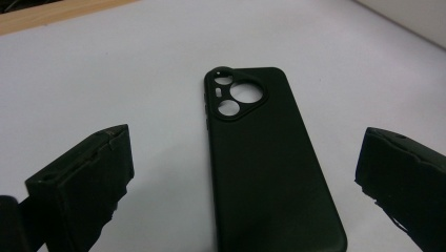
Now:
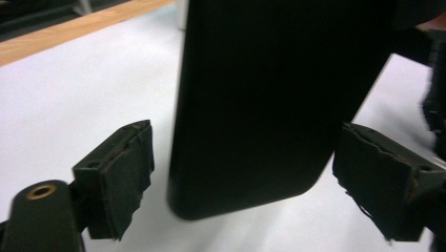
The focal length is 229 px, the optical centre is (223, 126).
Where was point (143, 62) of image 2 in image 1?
[281, 11]
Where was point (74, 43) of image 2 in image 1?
out of view
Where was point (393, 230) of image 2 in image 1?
on the gripper
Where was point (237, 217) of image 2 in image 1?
hidden
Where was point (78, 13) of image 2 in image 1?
out of view
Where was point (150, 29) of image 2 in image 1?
out of view
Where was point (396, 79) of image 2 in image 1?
out of view
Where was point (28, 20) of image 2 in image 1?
out of view
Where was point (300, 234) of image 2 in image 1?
out of view
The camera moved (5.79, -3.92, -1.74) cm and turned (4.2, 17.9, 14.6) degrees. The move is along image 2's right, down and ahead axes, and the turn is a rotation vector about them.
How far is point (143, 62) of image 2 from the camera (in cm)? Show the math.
Match in image 1: (281, 11)
Lens distortion: small
With the camera's turn undone = (281, 11) rotated by (-4.2, -17.9, -14.6) degrees = (181, 31)
Disparity in x = 181 - 143 = 38 px
Pixels from centre = 181 - 223 = -42 px
Depth = (focal length · move right - pixels from centre · move ahead) / disparity = (229 · 5.79 - (-42) · (-1.74)) / 38 = (1325.91 - 73.08) / 38 = 1252.83 / 38 = 33.0 cm
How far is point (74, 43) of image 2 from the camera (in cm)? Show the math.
Match in image 1: out of view, so can't triangulate
Depth ≈ 34.1 cm
